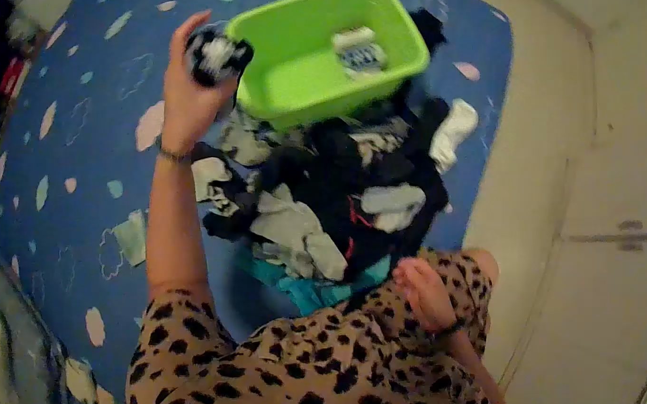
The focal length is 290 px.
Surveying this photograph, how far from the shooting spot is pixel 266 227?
1.726 ft

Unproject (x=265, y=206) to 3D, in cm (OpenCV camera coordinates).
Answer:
(-10.0, 0.8, 50.4)

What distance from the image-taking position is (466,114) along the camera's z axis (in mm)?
569

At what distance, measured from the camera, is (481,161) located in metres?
0.610

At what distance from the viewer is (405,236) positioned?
1.778 feet

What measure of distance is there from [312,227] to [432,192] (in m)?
0.263

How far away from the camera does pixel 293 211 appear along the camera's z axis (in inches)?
20.31

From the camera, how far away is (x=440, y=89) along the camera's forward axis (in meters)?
0.612

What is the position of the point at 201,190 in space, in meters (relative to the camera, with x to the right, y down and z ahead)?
(-0.265, -0.020, 0.593)

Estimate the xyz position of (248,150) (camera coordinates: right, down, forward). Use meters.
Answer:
(-0.164, -0.109, 0.614)

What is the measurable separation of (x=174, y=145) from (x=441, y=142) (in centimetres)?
50.2

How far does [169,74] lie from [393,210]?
0.420 meters

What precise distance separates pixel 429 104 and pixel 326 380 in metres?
0.589

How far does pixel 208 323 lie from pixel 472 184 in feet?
1.927

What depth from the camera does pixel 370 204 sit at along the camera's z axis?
51.7 cm

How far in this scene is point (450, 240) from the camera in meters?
0.598

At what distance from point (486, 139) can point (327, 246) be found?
1.500 ft

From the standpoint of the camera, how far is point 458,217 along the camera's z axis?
59.6 centimetres
